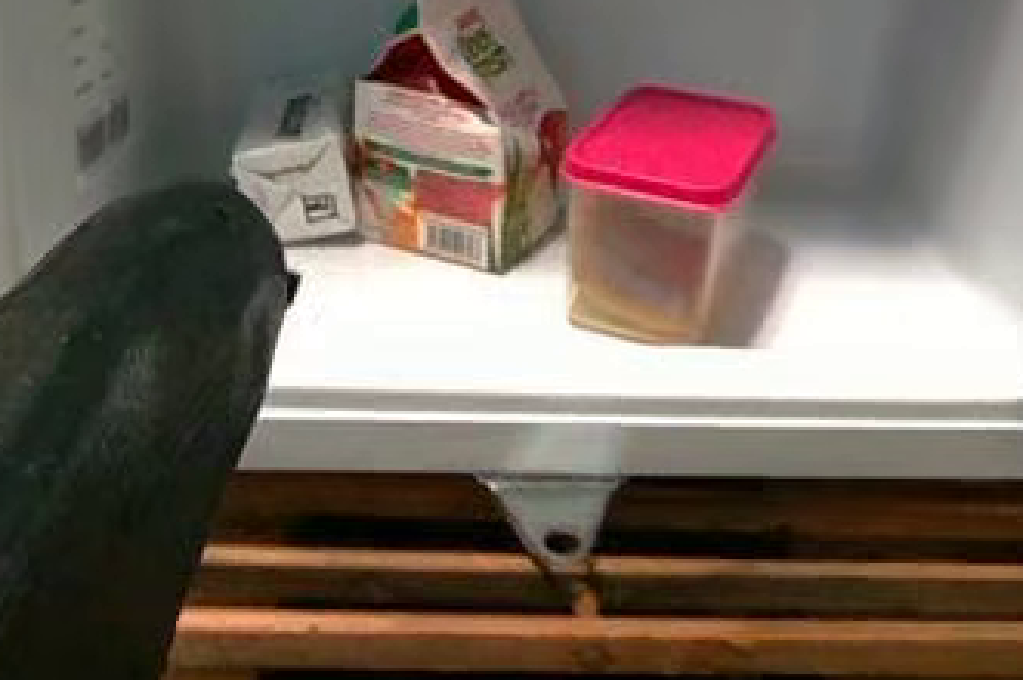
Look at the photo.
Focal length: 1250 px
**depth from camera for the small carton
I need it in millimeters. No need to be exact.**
479mm.

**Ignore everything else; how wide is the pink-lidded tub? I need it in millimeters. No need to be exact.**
65mm.

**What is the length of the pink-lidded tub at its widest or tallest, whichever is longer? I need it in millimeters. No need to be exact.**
101mm.

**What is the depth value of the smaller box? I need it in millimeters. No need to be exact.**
489mm.

